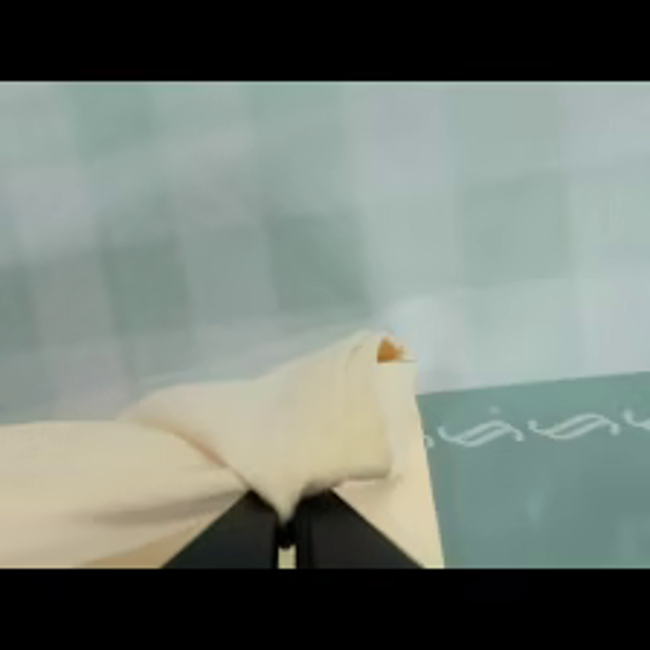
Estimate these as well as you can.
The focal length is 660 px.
In this image, the depth of point x=436, y=227 is roughly 275 mm.
By my estimate, point x=27, y=306 is 327 mm from the camera.
Point x=44, y=349 is at a depth of 330 mm.
